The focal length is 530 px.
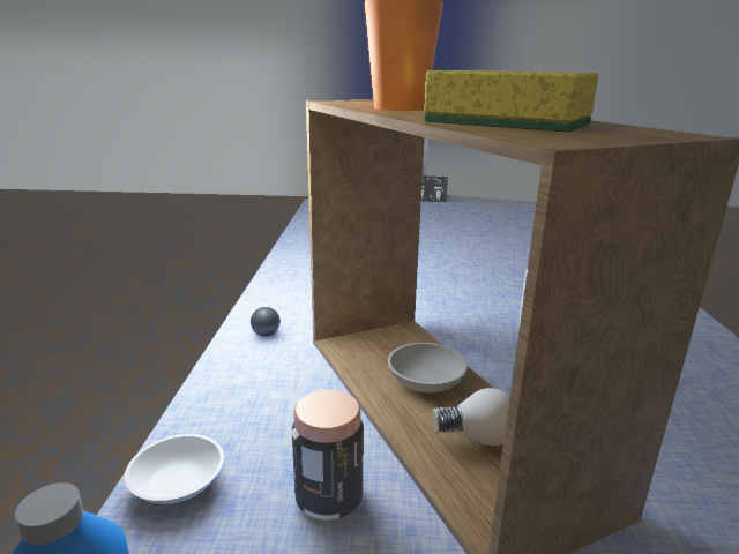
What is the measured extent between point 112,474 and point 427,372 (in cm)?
134.3

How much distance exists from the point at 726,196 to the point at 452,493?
32.2 cm

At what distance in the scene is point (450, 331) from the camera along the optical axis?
78.0cm

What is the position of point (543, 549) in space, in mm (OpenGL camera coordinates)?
(135, -212, -407)

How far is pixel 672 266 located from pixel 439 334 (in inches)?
17.44

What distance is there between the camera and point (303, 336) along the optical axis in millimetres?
760

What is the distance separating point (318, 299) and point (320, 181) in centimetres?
15.9

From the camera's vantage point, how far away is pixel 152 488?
1.573 ft

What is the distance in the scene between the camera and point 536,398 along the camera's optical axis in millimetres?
339

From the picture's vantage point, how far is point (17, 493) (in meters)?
1.508

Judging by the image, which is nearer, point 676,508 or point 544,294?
point 544,294

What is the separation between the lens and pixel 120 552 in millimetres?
303

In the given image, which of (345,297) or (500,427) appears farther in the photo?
(345,297)

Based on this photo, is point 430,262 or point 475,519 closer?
point 475,519

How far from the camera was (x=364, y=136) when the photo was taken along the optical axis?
2.152ft

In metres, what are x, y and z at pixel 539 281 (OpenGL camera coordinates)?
(0.098, -0.002, -0.303)

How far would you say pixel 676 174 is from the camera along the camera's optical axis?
0.320 meters
